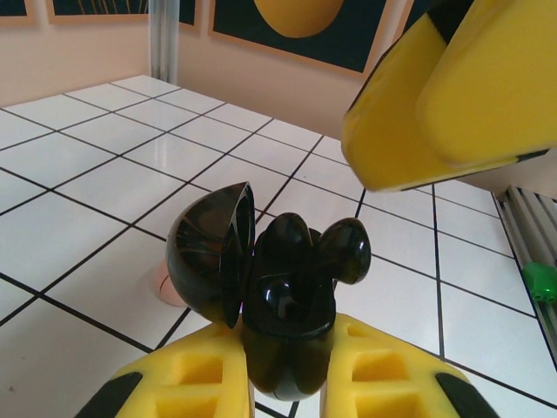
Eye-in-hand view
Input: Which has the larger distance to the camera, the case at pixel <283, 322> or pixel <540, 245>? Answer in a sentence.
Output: Of the case at pixel <283, 322> and pixel <540, 245>, the one sitting further away is pixel <540, 245>.
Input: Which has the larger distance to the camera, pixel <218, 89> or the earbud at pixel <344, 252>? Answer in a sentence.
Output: Of pixel <218, 89> and the earbud at pixel <344, 252>, the one sitting further away is pixel <218, 89>.
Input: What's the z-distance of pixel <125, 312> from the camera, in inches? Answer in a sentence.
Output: Pixel <125, 312> appears at a camera distance of 10.0 inches.
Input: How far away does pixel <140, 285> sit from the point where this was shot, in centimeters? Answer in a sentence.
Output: The depth of pixel <140, 285> is 27.8 centimeters.
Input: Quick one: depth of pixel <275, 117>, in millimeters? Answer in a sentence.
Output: Seen from the camera, pixel <275, 117> lies at a depth of 715 millimeters.
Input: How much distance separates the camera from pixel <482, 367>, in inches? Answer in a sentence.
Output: The distance from the camera to pixel <482, 367> is 11.0 inches.
